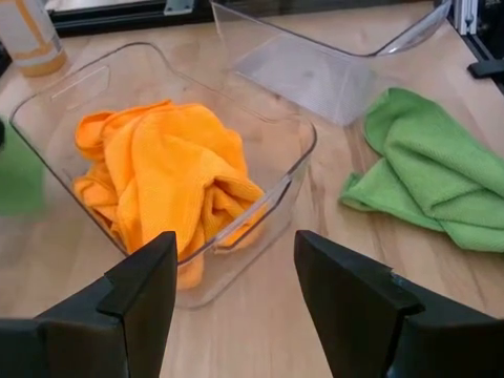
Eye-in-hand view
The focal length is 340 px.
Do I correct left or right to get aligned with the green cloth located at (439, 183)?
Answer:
Right
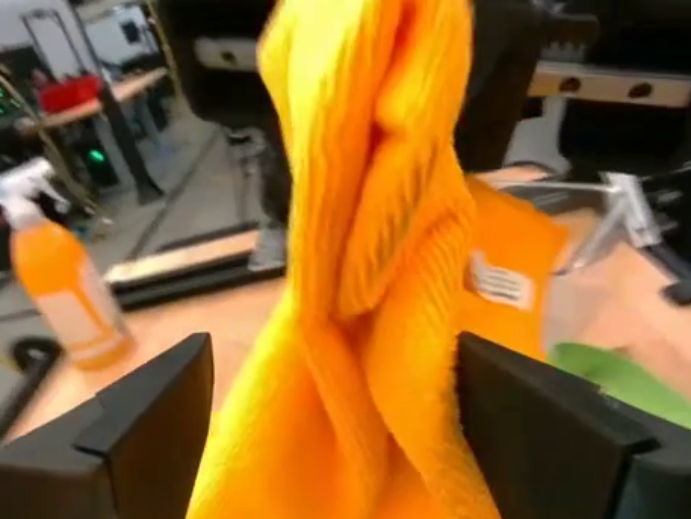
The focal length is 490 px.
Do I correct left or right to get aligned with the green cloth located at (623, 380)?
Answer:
Right
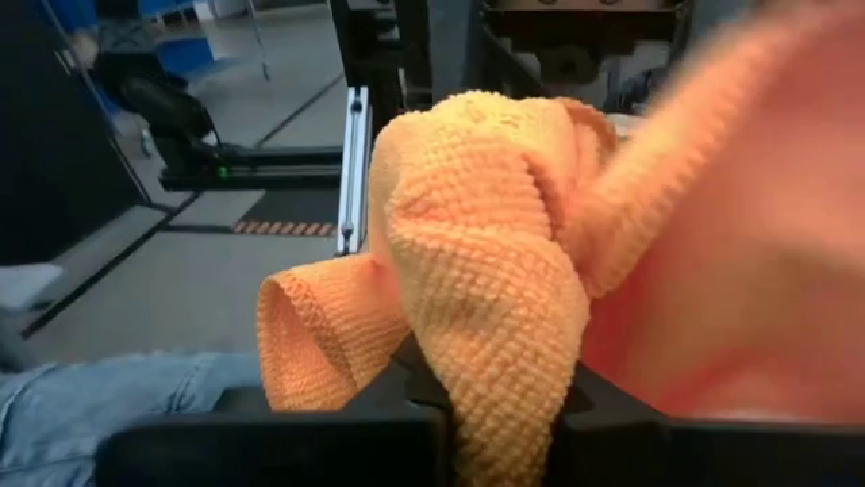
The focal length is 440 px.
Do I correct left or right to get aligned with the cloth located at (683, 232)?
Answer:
Right
